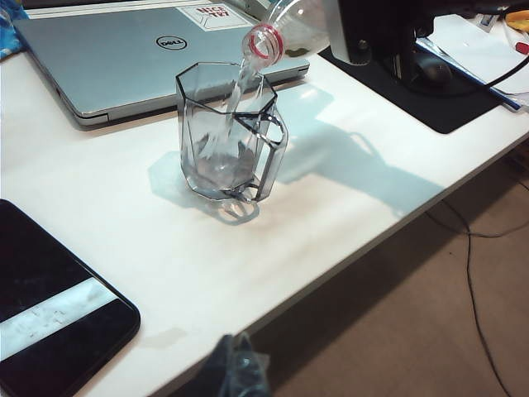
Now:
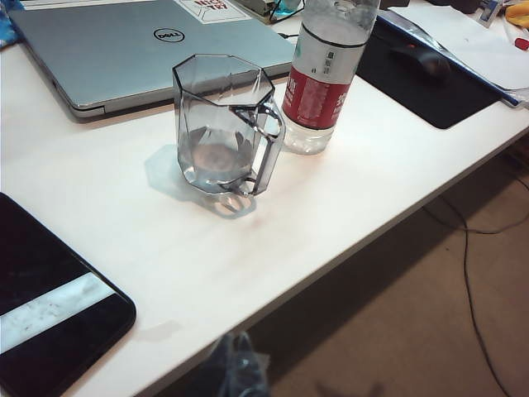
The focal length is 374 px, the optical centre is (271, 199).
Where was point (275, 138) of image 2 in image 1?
[278, 145]
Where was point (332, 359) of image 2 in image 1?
[336, 364]
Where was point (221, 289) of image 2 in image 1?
[225, 295]
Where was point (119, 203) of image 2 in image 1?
[123, 210]
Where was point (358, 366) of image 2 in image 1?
[361, 372]
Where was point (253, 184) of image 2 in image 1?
[256, 190]
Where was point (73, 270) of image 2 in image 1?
[77, 276]
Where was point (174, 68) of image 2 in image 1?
[177, 76]
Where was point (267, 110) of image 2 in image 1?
[269, 117]
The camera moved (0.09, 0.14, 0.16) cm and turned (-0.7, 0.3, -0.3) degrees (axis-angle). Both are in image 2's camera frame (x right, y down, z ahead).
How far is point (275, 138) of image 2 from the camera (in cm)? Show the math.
In image 1: (278, 145)
Lens distortion: small
Corrected for the turn = (278, 145) rotated by (0.7, -0.3, 0.3) degrees = (276, 140)
Parallax in y = 140 - 138 = 2 px, too small to triangulate
Depth by eye ≈ 28.9 cm
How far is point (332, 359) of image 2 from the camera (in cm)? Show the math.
In image 1: (336, 364)
Lens distortion: small
Corrected for the turn = (336, 364) rotated by (0.7, -0.3, 0.3) degrees = (333, 359)
Parallax in x = 333 - 332 = 1 px, too small to triangulate
Depth by eye ≈ 108.2 cm
